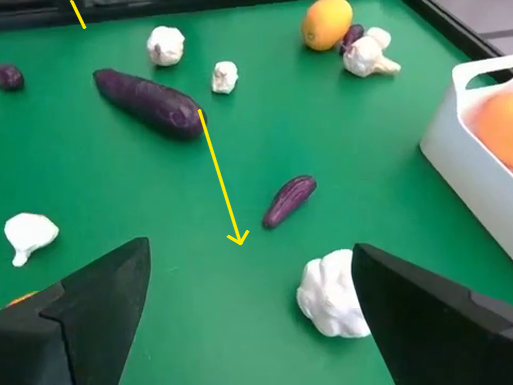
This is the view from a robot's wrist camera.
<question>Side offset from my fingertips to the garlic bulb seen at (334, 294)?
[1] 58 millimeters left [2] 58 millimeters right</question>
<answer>2</answer>
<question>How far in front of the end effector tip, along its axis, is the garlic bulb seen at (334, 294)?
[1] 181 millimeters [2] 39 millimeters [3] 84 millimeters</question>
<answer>3</answer>
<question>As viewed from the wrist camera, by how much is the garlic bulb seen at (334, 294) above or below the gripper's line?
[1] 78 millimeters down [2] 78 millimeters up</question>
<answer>1</answer>
